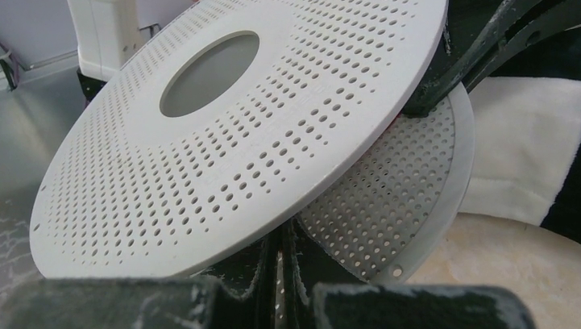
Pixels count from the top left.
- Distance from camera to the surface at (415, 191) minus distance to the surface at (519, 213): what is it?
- Approximately -188mm
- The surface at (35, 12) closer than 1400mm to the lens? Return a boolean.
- True
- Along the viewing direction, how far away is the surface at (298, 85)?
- Approximately 110mm
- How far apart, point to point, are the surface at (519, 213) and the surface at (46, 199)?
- Approximately 371mm
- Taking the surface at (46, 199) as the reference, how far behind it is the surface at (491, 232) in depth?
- Approximately 229mm
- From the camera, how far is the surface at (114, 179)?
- Approximately 133mm
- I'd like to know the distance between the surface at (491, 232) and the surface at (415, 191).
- Approximately 301mm
